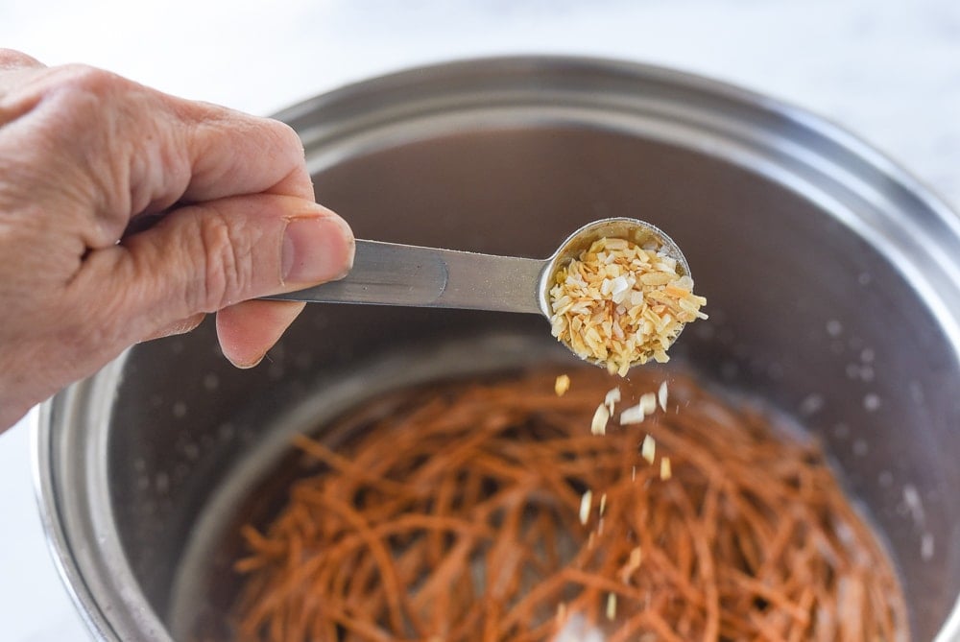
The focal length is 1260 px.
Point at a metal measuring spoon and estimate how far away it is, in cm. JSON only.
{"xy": [469, 273], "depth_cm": 25.8}
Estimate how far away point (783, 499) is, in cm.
35.2
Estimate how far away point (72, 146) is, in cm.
21.0
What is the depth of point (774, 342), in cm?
35.7
